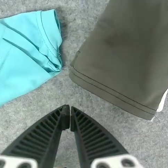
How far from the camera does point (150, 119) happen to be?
240 millimetres

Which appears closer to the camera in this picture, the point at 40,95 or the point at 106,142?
the point at 106,142

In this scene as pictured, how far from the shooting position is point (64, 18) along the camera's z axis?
257 millimetres

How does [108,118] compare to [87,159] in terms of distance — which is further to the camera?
[108,118]

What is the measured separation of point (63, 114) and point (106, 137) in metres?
0.041

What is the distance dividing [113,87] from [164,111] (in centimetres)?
12.3

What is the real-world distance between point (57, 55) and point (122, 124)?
0.165 meters

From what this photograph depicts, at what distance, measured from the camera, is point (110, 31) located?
0.734 feet

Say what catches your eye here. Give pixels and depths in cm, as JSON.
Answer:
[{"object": "folded olive shirt", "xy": [133, 52], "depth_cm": 22.9}]

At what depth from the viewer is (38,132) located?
0.314ft

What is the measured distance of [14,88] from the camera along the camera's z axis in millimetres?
246

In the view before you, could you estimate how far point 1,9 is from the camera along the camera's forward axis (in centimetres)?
25.0

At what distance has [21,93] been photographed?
0.825ft

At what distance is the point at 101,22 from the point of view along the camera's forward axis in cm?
22.3

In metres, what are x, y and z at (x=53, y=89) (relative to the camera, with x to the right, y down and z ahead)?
(-0.052, 0.009, 0.269)

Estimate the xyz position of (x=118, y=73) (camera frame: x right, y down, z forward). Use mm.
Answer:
(51, -16, 231)

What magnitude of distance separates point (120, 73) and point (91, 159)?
0.555 ft

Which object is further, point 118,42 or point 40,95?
point 40,95
